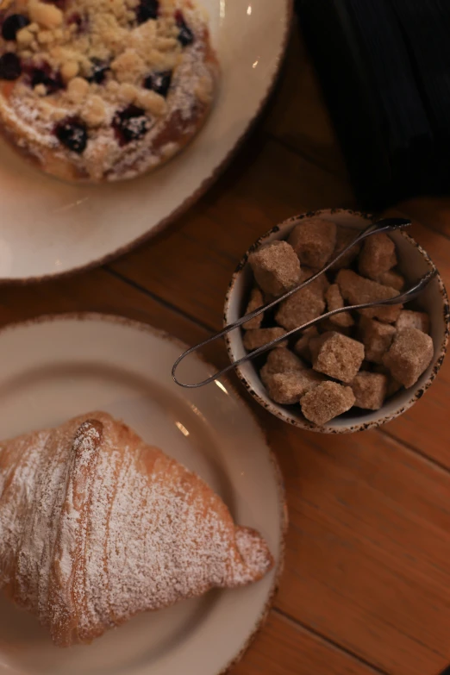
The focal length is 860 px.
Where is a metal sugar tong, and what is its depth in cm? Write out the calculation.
Position in the image: (267, 306)
Endpoints: (174, 378), (409, 223)
Size in the image = √((409 - 174)² + (378 - 223)²) = 282 px
Real size ≈ 10.5 cm
Depth = focal length × real size / size in the image = 860 × 10.5 / 282 = 32.0 cm
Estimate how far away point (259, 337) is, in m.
0.324
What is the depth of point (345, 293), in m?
0.326
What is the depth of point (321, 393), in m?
0.307
